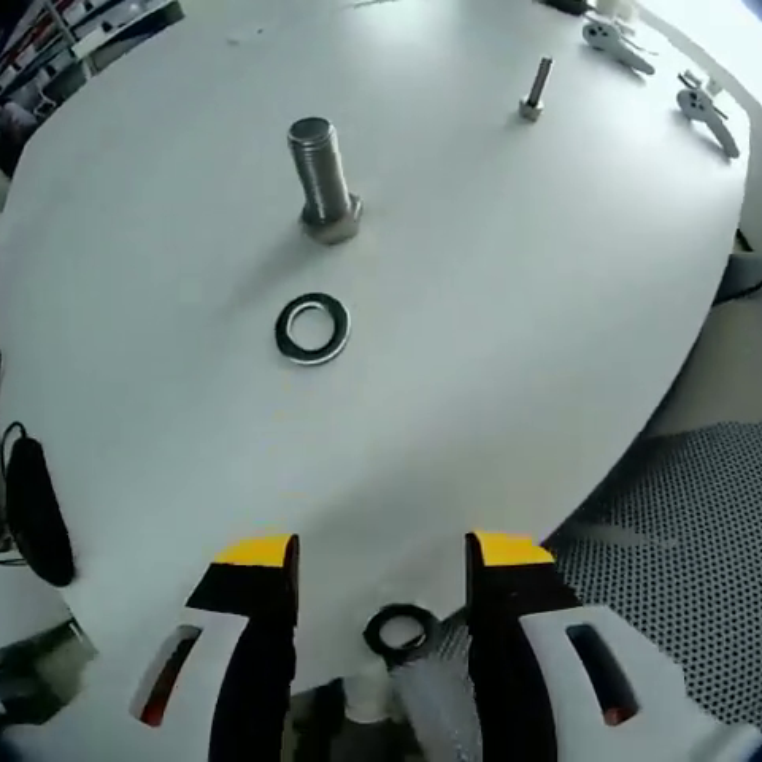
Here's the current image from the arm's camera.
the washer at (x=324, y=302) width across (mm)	36
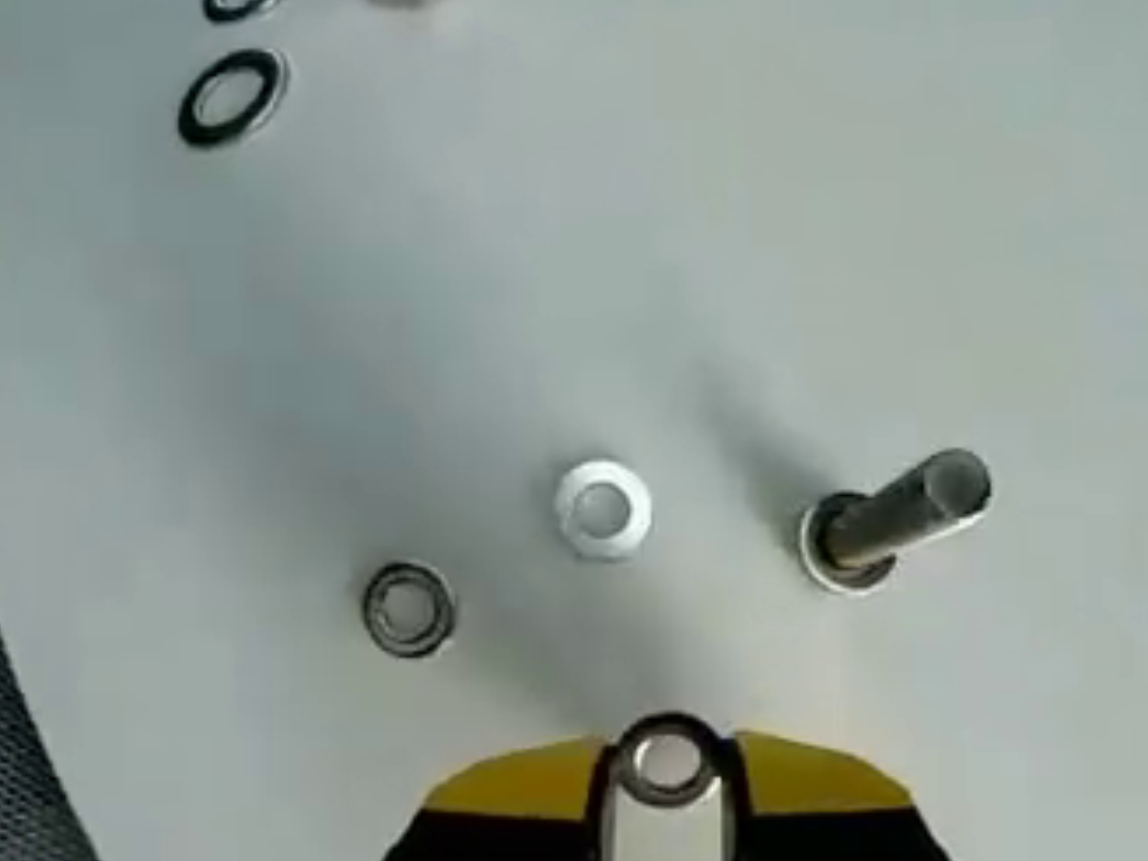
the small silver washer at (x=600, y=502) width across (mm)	18
